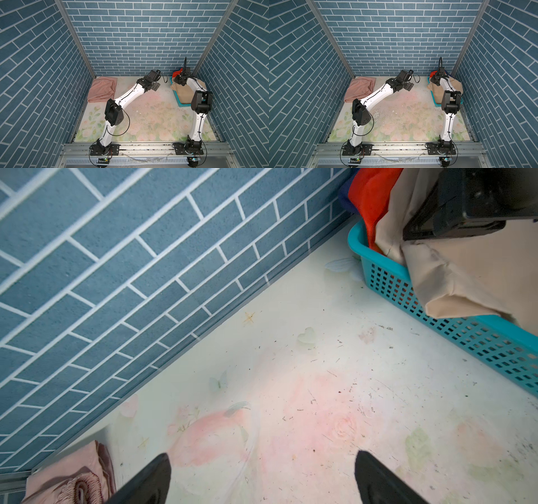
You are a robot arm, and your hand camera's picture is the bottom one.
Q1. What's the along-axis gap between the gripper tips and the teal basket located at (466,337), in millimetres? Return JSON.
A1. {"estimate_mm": 169}

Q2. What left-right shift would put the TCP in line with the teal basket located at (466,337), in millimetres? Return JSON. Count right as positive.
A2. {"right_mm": 278}

